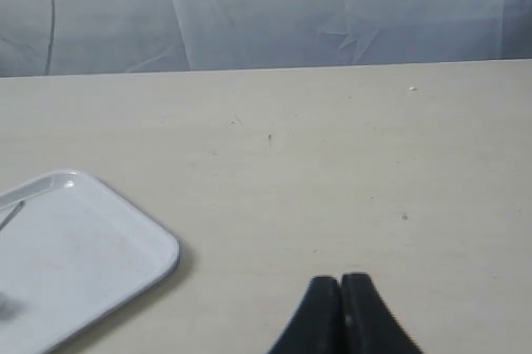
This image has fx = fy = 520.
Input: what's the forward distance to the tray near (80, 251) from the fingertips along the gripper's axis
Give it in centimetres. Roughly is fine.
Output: around 24 cm
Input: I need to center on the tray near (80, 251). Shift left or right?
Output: left
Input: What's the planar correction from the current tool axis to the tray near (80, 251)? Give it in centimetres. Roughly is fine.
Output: left by 19 cm / down by 12 cm
